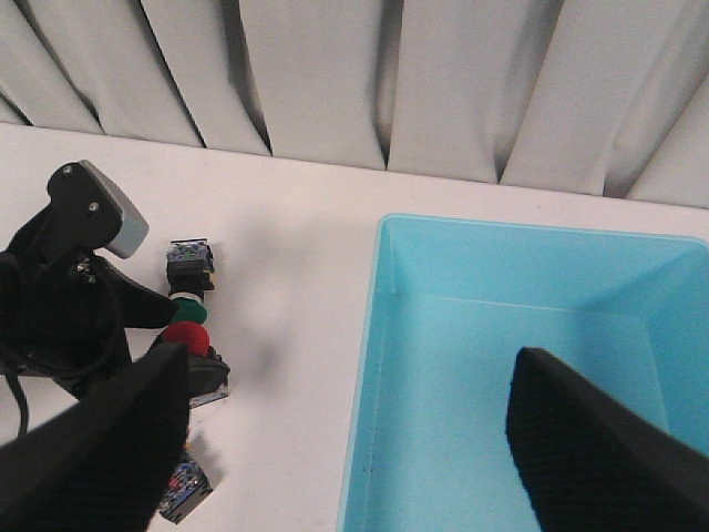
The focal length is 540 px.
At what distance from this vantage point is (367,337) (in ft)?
1.191

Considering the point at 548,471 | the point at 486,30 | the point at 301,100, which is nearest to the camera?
the point at 548,471

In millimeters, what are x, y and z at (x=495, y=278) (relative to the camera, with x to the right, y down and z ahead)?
(122, 22, 460)

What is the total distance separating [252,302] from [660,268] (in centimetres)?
33.6

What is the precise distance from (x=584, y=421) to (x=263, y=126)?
1.736 ft

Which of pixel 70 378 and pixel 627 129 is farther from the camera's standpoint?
pixel 627 129

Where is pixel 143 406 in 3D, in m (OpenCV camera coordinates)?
(-0.034, 0.025, 0.090)

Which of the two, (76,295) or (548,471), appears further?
(76,295)

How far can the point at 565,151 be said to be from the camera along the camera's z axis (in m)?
0.507

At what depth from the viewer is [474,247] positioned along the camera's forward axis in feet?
1.409

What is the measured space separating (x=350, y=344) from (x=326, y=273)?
0.078 metres

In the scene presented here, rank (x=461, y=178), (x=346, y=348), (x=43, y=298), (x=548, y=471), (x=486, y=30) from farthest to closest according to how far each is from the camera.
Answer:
(x=461, y=178) → (x=346, y=348) → (x=486, y=30) → (x=43, y=298) → (x=548, y=471)

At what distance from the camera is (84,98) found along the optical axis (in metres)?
0.599

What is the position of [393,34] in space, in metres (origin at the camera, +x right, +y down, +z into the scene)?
(0.036, -0.182, 0.457)

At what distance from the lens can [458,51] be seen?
43.2 cm

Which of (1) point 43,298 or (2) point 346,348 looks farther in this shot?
(2) point 346,348

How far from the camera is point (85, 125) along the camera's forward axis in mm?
624

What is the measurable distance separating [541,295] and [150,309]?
1.042 feet

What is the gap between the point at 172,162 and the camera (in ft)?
1.964

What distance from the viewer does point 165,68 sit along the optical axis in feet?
1.720

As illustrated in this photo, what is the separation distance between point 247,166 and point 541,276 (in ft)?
1.070

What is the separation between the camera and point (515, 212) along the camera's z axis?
551 mm

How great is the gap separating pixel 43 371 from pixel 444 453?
0.910ft
